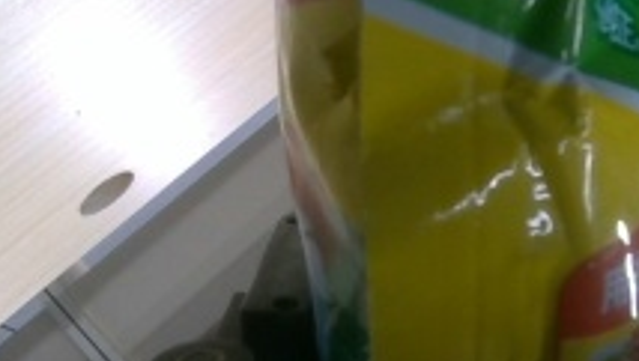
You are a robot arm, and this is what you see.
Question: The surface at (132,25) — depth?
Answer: 36.6 cm or so.

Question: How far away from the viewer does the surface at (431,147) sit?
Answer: The depth is 6.1 cm.

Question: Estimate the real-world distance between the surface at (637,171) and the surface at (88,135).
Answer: ~41.6 cm

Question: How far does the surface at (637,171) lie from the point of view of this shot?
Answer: It's about 6.2 cm away.

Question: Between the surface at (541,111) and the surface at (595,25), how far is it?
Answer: That's roughly 1.0 cm.

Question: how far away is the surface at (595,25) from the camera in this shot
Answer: Depth: 6.0 cm.

